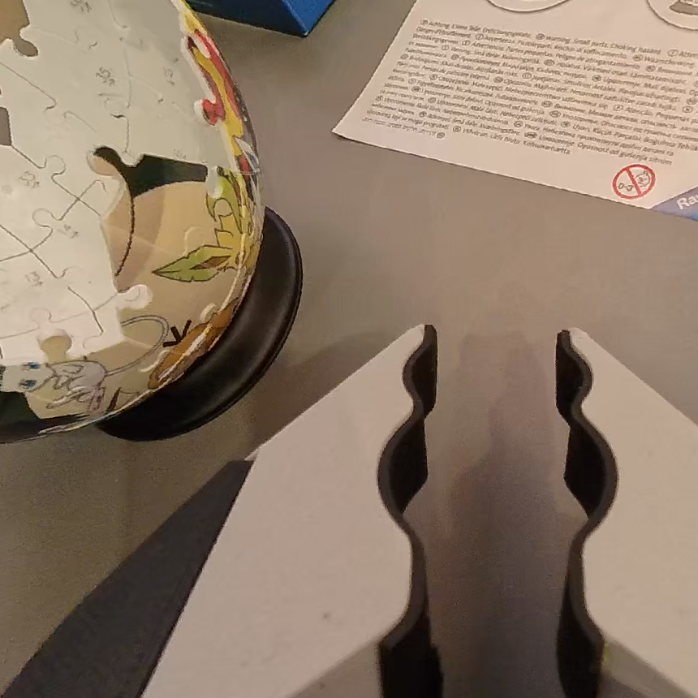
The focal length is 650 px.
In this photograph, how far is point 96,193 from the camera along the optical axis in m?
0.25

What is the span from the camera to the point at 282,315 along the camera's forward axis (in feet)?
0.70

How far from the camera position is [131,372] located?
169 mm

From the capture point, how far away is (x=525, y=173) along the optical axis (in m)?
0.20

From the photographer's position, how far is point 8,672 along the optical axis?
0.21 meters

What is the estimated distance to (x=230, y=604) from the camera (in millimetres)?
76

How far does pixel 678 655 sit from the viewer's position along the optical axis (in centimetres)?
6.0

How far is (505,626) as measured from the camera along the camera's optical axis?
0.468 feet

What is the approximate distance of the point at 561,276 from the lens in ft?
0.58

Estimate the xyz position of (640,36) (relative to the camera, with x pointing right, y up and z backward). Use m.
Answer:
(0.095, 0.099, -0.199)
